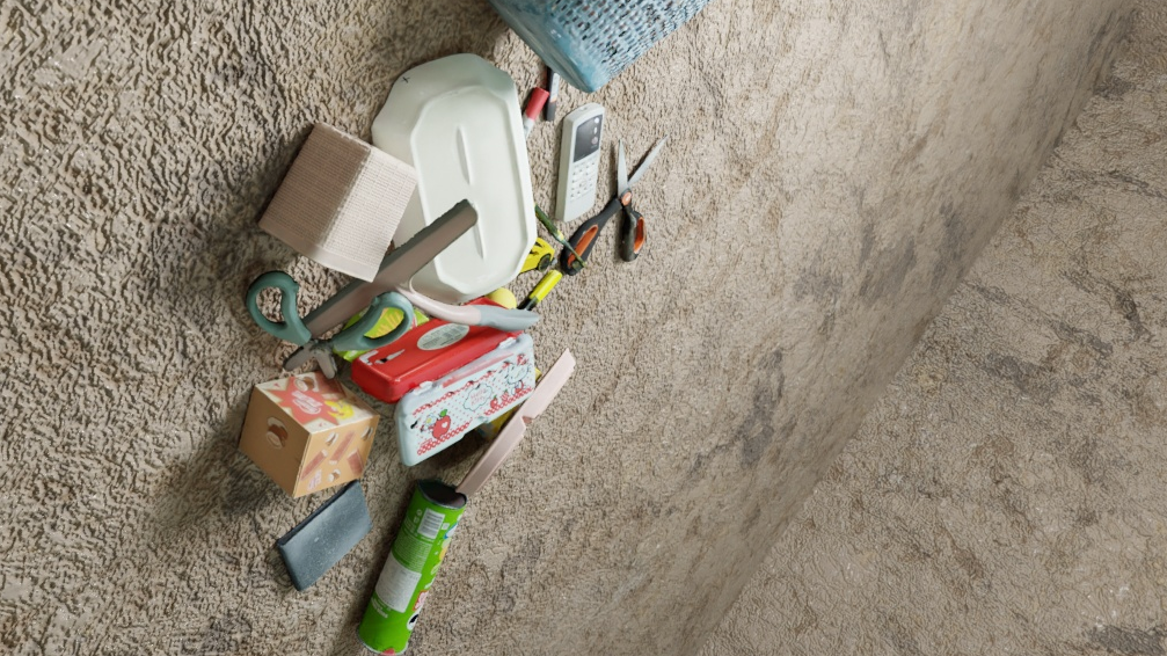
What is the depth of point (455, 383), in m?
1.09
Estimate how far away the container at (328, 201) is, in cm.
95.3
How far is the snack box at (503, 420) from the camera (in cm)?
133.5
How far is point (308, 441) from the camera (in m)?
1.03
